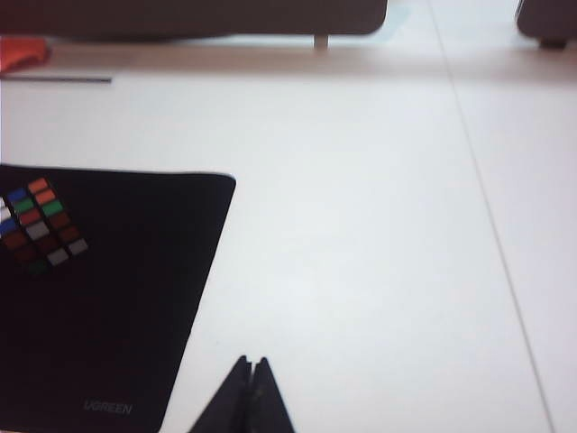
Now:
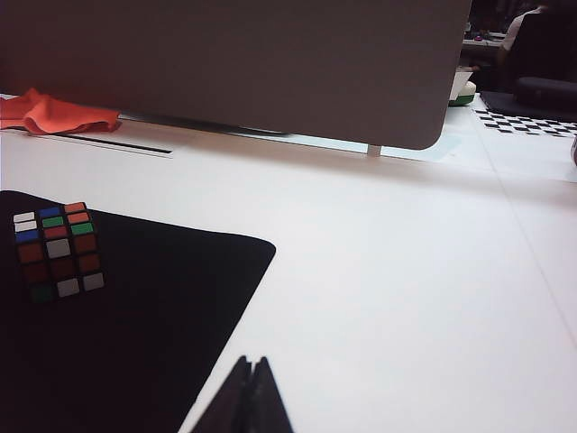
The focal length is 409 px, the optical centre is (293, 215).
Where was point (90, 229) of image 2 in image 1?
[60, 207]
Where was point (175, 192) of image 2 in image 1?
[128, 132]
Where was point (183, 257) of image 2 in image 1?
[152, 206]
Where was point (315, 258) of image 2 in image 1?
[272, 184]
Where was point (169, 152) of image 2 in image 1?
[108, 80]
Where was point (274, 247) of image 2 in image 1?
[234, 180]
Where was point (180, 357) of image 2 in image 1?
[171, 302]
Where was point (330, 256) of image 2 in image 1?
[286, 179]
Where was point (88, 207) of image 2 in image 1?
[48, 165]
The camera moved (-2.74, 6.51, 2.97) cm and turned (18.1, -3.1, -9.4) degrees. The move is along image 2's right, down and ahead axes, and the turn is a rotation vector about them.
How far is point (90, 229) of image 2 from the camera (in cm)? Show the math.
In image 1: (60, 207)
Lens distortion: small
With the camera's turn undone = (60, 207) rotated by (-18.1, 3.1, 9.4) degrees = (76, 300)
Disparity in y = 300 - 229 = 71 px
Pixels from centre = 300 - 215 = 85 px
Depth = (focal length · move down - pixels from centre · move ahead) / disparity = (409 · 6.51 - 85 · 2.97) / 71 = (2662.59 - 252.45) / 71 = 2410.14 / 71 = 33.9 cm
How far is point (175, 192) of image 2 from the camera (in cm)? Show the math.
In image 1: (128, 132)
Lens distortion: small
With the camera's turn undone = (128, 132) rotated by (-18.1, 3.1, 9.4) degrees = (161, 239)
Disparity in y = 239 - 192 = 47 px
Pixels from centre = 239 - 215 = 24 px
Depth = (focal length · move down - pixels from centre · move ahead) / disparity = (409 · 6.51 - 24 · 2.97) / 47 = (2662.59 - 71.28) / 47 = 2591.31 / 47 = 55.1 cm
